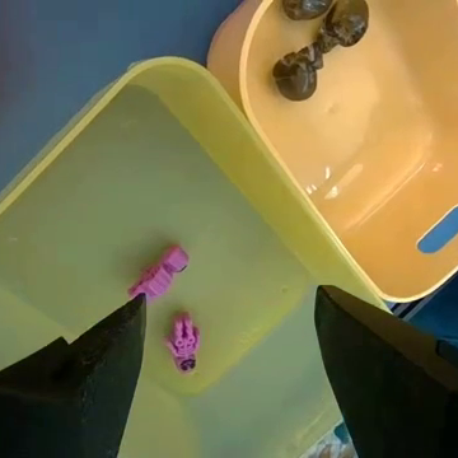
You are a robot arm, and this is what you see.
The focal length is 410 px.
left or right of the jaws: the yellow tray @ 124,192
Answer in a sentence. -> It's left for the yellow tray @ 124,192.
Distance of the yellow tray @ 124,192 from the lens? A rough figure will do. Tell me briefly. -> 8 inches or so.
